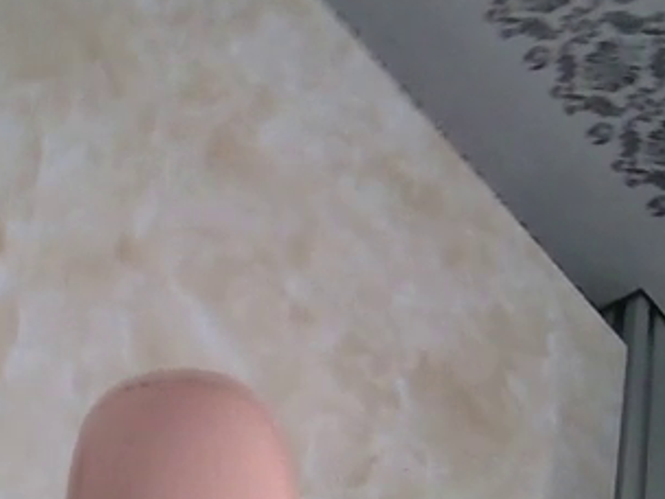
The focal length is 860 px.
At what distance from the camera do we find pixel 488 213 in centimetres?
49.6

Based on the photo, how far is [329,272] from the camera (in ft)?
1.186

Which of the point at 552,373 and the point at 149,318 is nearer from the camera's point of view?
the point at 149,318

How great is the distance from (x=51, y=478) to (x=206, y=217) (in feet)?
0.426

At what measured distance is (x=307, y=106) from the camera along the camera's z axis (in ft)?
1.365

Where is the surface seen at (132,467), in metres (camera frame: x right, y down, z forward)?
(-0.016, 0.017, 0.065)

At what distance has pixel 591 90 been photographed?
0.540m

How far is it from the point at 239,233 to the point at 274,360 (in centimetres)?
5.4

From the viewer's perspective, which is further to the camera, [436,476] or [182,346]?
[436,476]

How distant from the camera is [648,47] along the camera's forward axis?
521 millimetres

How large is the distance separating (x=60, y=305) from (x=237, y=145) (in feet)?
0.429

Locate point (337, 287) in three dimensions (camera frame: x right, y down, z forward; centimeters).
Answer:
(0.1, 1.6, 36.0)

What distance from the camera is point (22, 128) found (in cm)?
27.9

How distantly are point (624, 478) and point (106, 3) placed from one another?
338 millimetres

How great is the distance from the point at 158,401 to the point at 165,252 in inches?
9.09

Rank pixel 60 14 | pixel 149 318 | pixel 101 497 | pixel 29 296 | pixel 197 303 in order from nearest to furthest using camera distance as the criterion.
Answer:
pixel 101 497 < pixel 29 296 < pixel 149 318 < pixel 197 303 < pixel 60 14

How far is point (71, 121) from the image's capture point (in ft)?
0.975

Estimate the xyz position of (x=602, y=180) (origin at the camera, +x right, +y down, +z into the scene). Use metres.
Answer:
(0.161, -0.040, 0.564)

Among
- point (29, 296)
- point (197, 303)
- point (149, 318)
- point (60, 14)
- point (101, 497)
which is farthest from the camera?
point (60, 14)

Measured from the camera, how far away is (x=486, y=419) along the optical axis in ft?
1.278

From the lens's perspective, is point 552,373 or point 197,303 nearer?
point 197,303

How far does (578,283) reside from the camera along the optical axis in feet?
1.974

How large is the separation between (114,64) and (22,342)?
0.137 meters
